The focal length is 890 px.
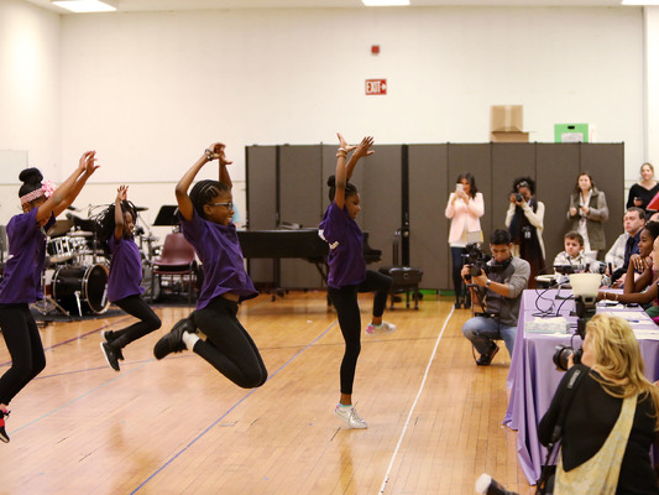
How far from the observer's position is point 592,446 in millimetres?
3307

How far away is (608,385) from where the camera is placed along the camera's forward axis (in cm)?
330

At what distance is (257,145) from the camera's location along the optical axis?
1406 cm

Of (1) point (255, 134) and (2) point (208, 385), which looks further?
(1) point (255, 134)

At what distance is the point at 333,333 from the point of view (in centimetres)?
1005

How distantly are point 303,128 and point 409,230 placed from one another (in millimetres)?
2542

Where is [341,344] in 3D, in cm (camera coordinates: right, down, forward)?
(13, 101, 925)

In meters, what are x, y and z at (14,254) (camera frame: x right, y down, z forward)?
(-1.81, 0.04, 5.07)

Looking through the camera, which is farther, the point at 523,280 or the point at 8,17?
the point at 8,17

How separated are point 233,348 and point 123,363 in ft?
12.8

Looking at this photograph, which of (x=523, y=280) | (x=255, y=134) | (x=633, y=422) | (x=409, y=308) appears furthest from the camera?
(x=255, y=134)

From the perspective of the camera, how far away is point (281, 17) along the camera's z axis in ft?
47.6

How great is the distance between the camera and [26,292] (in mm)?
5049

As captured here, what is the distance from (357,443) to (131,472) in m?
1.38

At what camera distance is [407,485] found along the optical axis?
4.63 metres

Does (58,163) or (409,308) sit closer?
(409,308)

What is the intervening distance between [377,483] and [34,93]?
36.9 feet

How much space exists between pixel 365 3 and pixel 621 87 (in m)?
4.23

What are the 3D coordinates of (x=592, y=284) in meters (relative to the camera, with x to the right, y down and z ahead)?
(1.36, 0.19, 4.61)

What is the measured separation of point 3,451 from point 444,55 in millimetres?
10606

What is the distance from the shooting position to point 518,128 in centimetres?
1332

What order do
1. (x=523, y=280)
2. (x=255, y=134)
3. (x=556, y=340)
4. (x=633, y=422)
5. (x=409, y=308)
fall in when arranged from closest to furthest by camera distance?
(x=633, y=422)
(x=556, y=340)
(x=523, y=280)
(x=409, y=308)
(x=255, y=134)

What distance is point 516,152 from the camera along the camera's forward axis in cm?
1340
